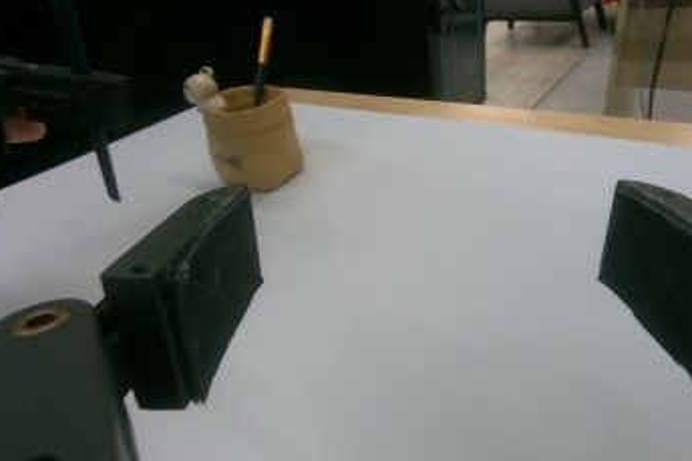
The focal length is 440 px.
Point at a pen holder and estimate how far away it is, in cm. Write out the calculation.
Pixel: (254, 143)
Edges: (209, 150), (293, 129)
Size in the image = √((293 - 209)² + (150 - 129)²) = 87 px
Real size ≈ 7.7 cm
Depth = focal length · real size / size in the image = 440 · 7.7 / 87 = 38.9 cm
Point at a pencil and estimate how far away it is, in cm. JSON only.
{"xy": [260, 75], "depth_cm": 39.9}
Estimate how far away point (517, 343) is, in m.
0.228
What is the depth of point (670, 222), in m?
0.082
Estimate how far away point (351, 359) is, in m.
0.232
